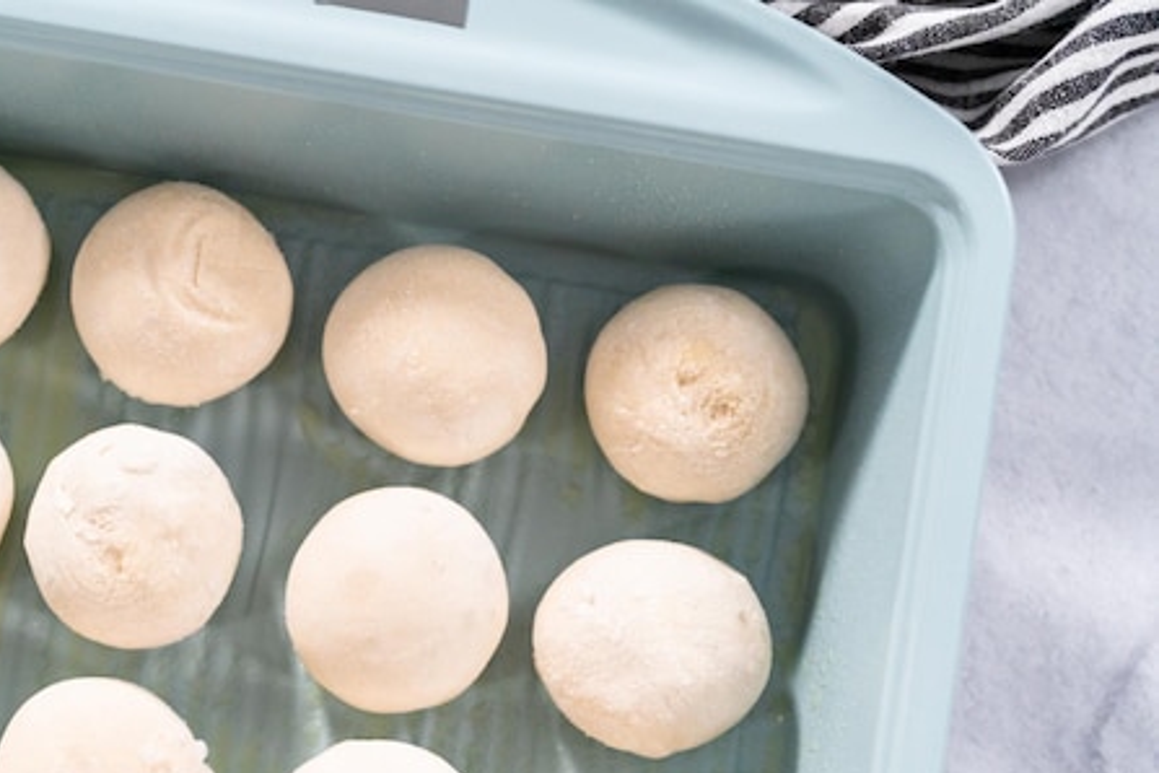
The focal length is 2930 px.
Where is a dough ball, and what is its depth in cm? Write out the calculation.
Position in the image: (652, 647)
Edge pixels: (535, 626), (768, 665)
Span in pixels = √((768 - 535)² + (665 - 626)²) = 236 px
Real span ≈ 4.8 cm
Distance from the camera = focal length × real span / span in pixels = 2930 × 4.8 / 236 = 59.6 cm
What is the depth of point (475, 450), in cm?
60.9
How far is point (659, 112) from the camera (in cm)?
56.2
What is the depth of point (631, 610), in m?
0.59
